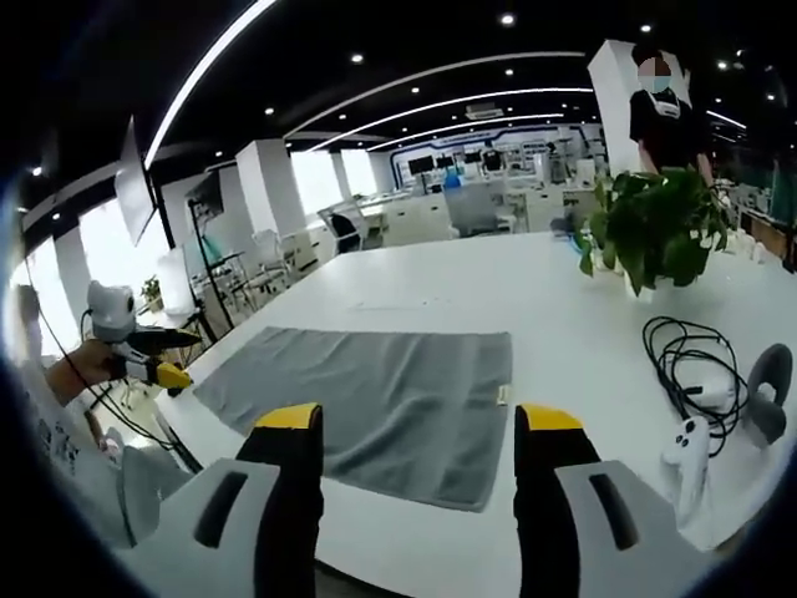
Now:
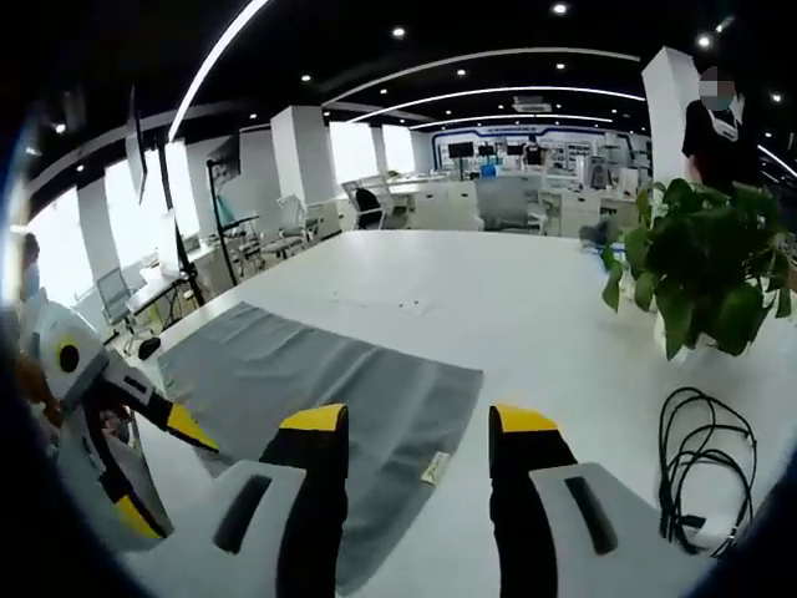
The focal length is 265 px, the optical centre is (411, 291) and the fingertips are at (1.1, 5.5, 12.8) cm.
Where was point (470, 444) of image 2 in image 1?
[520, 375]
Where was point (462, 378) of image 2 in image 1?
[496, 339]
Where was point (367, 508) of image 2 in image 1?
[467, 433]
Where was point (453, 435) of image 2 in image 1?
[506, 373]
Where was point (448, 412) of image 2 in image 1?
[496, 361]
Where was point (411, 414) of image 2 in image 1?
[471, 369]
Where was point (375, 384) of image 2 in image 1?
[433, 357]
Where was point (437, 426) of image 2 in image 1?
[493, 371]
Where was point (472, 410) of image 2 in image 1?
[512, 356]
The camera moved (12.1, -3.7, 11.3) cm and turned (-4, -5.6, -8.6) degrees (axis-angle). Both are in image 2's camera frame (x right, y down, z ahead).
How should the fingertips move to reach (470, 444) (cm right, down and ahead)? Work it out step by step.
Same point in image 1: (520, 375)
Lens distortion: too large to triangulate
Estimated depth ≈ 25.4 cm
Right of the camera ≈ 6.5 cm
Down from the camera ≈ 17.0 cm
From the fingertips = (right, down, depth) − fingertips = (6.5, 17.0, 25.4) − (1.1, 5.5, 12.8) = (5.4, 11.5, 12.6) cm
If I closed now, would that point be between the fingertips? no
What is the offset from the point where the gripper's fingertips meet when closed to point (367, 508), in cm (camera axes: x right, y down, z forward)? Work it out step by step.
Same point in image 1: (467, 433)
Lens distortion: too large to triangulate
Estimated depth ≈ 19.3 cm
Right of the camera ≈ -4.3 cm
Down from the camera ≈ 21.5 cm
From the fingertips = (right, down, depth) − fingertips = (-4.3, 21.5, 19.3) − (1.1, 5.5, 12.8) = (-5.4, 16.0, 6.5) cm
If I closed now, would that point be between the fingertips? no
